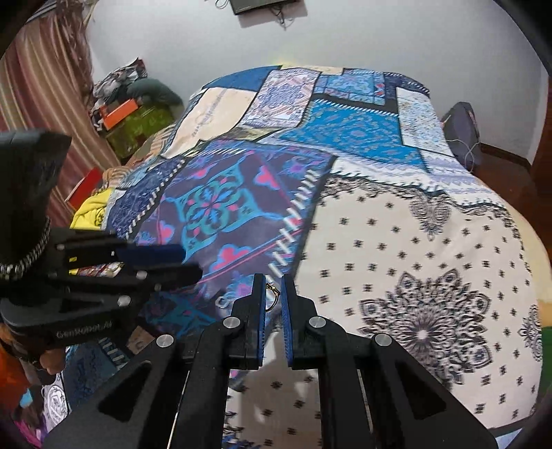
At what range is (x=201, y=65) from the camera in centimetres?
113.0

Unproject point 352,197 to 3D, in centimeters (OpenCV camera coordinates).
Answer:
(7.2, -2.8, 17.5)

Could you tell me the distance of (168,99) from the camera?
130.7 cm

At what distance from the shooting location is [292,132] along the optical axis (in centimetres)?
35.4

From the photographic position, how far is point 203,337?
0.066 meters

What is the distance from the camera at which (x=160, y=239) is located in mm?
216

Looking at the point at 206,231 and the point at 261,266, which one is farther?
the point at 206,231

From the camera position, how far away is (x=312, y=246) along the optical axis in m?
0.169

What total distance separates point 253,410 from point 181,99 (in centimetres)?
186.8

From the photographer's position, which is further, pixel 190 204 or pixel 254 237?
pixel 190 204

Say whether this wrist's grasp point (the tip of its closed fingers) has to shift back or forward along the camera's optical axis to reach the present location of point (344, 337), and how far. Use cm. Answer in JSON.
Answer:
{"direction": "back", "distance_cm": 6.1}

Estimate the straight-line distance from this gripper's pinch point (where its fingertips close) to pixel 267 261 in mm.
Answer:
45

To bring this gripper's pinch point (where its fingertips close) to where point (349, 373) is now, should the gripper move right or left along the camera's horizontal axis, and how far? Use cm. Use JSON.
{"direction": "right", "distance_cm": 2.3}

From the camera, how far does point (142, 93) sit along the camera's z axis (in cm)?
112.5

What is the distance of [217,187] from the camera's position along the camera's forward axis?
0.226 meters

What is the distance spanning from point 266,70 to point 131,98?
1.181 meters

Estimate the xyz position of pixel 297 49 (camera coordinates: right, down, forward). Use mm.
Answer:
(170, -1063, 930)

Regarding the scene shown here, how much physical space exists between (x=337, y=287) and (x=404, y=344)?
0.068m

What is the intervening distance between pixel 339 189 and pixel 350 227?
0.040m

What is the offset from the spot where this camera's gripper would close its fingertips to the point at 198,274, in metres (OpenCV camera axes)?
(-0.054, -0.003, 0.021)

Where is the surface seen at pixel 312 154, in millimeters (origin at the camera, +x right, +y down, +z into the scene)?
(52, -89, 242)

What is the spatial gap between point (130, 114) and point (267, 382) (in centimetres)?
169.8

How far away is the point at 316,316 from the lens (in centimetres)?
8.0

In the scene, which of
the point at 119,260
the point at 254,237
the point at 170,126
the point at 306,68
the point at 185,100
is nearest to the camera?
the point at 119,260

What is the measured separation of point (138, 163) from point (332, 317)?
112.2cm

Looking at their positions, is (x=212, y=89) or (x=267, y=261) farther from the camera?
(x=212, y=89)

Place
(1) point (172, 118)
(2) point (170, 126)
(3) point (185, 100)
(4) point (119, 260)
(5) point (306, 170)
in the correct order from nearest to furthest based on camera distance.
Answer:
1. (4) point (119, 260)
2. (5) point (306, 170)
3. (2) point (170, 126)
4. (3) point (185, 100)
5. (1) point (172, 118)
